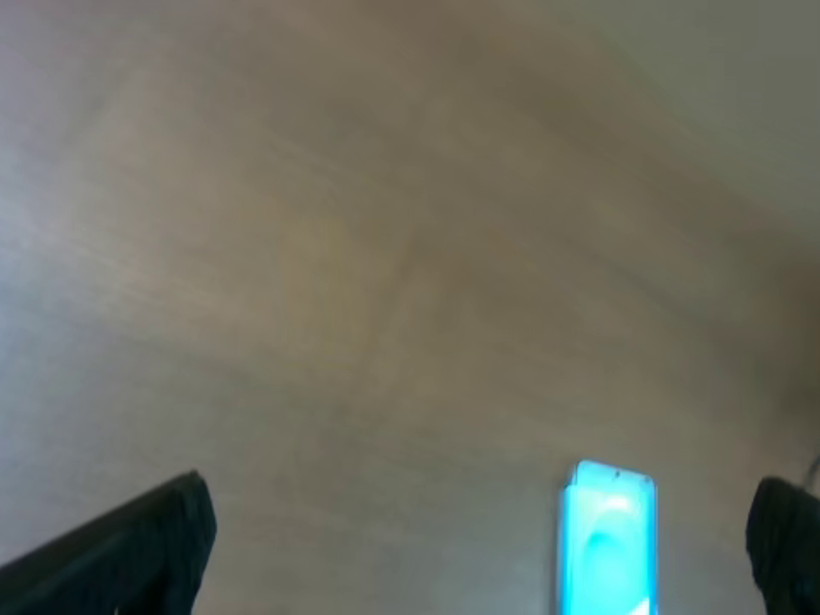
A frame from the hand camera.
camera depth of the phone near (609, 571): 12.7 in.
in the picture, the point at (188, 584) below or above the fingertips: Below.
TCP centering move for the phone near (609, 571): Right: 2.8 in, then down: 8.1 in.
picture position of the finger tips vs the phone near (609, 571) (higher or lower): Higher.
